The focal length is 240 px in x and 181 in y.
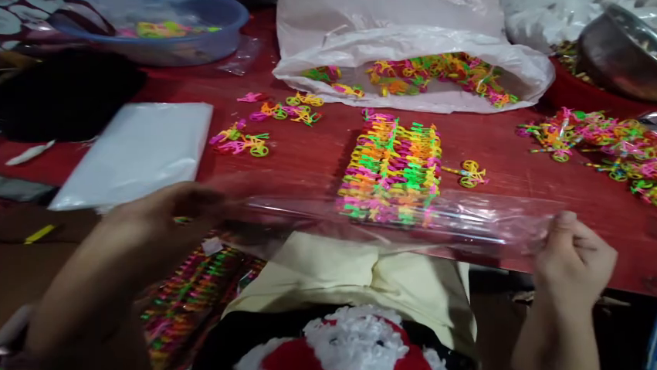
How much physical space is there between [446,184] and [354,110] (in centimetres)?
30.3

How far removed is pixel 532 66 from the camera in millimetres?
412

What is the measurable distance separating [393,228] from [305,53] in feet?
1.499

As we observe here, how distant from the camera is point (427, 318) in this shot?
40.6 centimetres

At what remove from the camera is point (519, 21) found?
0.617 metres

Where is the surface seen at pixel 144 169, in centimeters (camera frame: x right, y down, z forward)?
(-28.0, -4.0, 45.4)

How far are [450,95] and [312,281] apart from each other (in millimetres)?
625

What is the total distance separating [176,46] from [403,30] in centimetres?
50.8

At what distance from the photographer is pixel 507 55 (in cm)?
37.3

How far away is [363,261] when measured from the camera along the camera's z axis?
0.482 metres

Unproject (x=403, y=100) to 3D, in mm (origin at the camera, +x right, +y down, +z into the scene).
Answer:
(183, -278, 552)

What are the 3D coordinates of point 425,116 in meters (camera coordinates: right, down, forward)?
(0.232, -0.218, 0.531)

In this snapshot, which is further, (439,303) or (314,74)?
(314,74)

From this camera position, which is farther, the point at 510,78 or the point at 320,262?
the point at 510,78

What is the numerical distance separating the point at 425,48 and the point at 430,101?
21.4cm

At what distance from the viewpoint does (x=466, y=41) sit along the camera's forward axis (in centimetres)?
33.4

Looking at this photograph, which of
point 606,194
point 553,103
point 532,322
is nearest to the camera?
point 532,322

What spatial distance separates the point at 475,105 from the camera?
1.756 ft

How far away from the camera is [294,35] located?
540 mm

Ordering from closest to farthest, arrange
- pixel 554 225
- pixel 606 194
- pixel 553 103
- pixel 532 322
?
pixel 554 225, pixel 532 322, pixel 606 194, pixel 553 103

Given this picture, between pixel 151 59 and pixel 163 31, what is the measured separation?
0.725 feet

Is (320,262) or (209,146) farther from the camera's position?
(209,146)

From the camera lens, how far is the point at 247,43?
0.680 m
